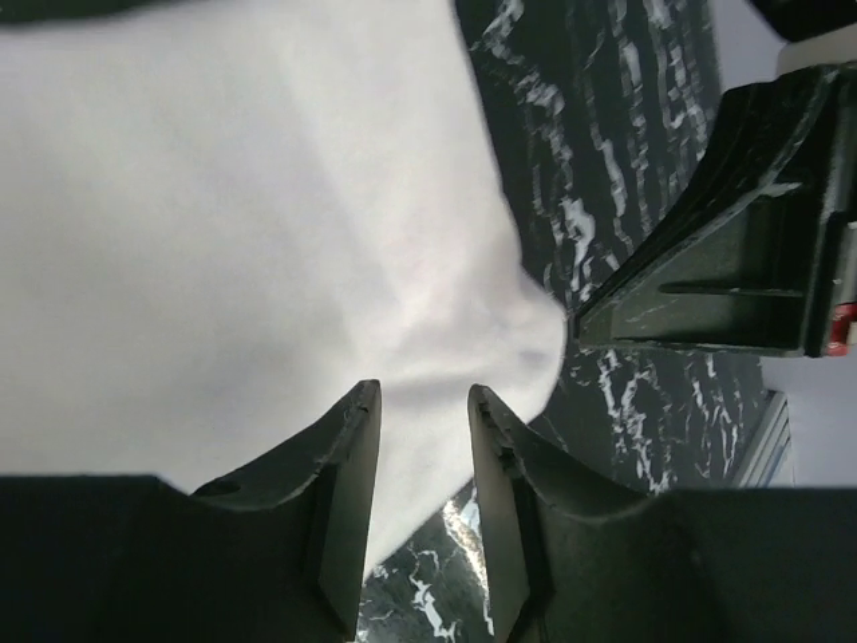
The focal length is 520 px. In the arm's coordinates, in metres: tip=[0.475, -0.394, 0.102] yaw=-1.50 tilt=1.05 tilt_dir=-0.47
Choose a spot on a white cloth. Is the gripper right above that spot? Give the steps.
White cloth: pixel (255, 210)
Going straight down, the gripper lands at: (343, 378)
Gap right in the image ≈ -0.031 m
Gap up in the image ≈ 0.053 m
Image right, in the arm's axes = (cos(yaw), sin(yaw)) = (cos(-1.50), sin(-1.50)) = (0.071, -0.997)
Image up, in the arm's axes = (-sin(yaw), cos(yaw)) = (0.997, 0.071)
Move = gap right · image right + gap up · image up = -0.031 · (0.071, -0.997) + 0.053 · (0.997, 0.071) = (0.051, 0.035) m
Goal = tip + move = (0.475, -0.394) + (0.051, 0.035) = (0.526, -0.359) m
Distance to move = √(0.051² + 0.035²) = 0.062 m
Lined up (within 0.02 m)? 0.062 ≥ 0.02, so no
